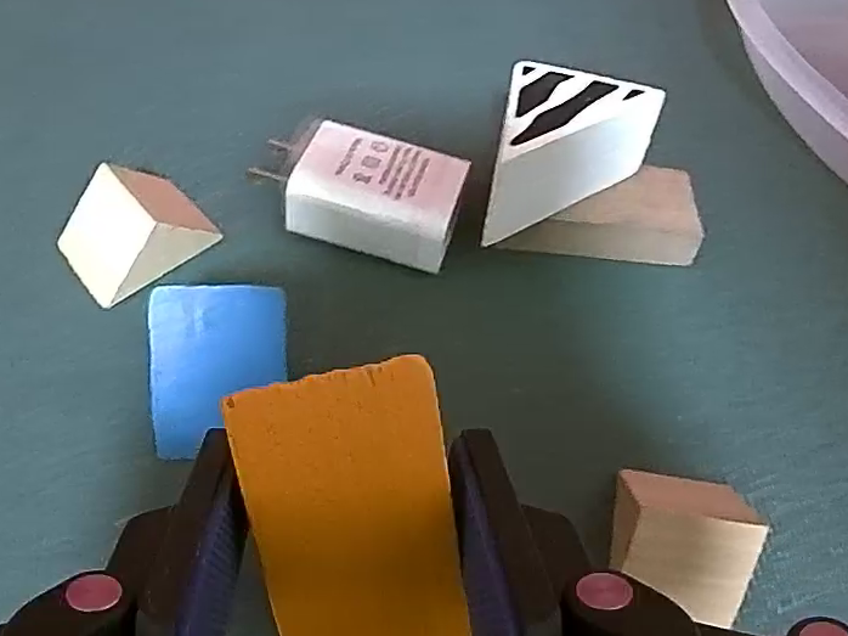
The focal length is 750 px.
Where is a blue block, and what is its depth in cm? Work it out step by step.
Pixel: (213, 335)
Edges: (149, 373), (285, 370)
Apparent size = sqrt((285 - 149)**2 + (373 - 370)**2) = 136 px
Physical size ~ 3.0 cm
Depth = focal length * physical size / apparent size = 750 * 3.0 / 136 = 16.5 cm
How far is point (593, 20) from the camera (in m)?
0.290
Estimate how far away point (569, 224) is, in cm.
19.6
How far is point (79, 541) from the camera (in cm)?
14.5
